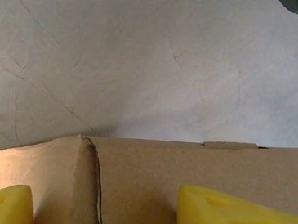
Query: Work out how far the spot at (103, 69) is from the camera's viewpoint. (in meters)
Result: 0.196 m
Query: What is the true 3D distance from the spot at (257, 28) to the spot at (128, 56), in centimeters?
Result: 8.6 cm
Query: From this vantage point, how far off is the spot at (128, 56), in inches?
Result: 7.6 in
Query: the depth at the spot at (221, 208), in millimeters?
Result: 80 mm
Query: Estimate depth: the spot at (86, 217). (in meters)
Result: 0.086 m
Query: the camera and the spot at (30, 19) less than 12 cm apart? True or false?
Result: false
